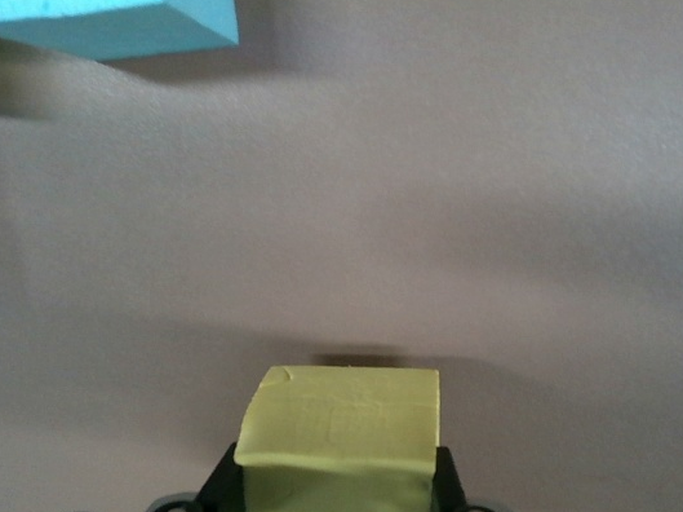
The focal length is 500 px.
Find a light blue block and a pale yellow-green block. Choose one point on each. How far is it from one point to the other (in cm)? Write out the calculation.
Light blue block: at (103, 20), depth ~ 14.0 cm
Pale yellow-green block: at (336, 451), depth ~ 14.3 cm
Gap across the image ~ 13.9 cm
Depth gap = 14.3 - 14.0 = 0.3 cm
Total distance = sqrt(gap across the image**2 + depth gap**2) = sqrt(13.9**2 + 0.3**2) = 13.9 cm
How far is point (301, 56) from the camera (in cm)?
18.4
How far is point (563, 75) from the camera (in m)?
0.178
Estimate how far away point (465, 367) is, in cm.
21.4
